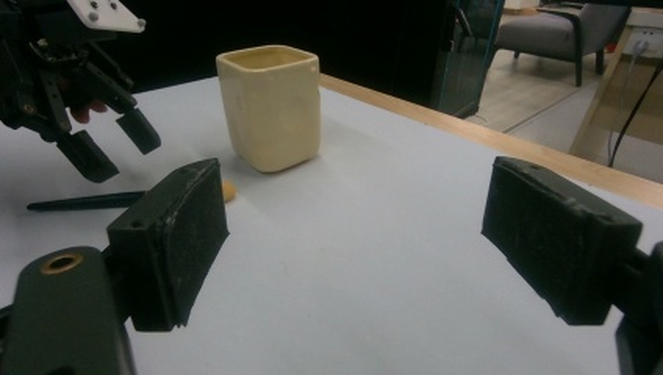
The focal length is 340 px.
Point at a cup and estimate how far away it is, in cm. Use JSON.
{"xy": [269, 107], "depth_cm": 31.2}
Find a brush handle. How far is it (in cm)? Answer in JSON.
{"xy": [78, 202], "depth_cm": 30.8}
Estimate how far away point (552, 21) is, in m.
2.409
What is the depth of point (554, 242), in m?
0.082
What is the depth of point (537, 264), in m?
0.087
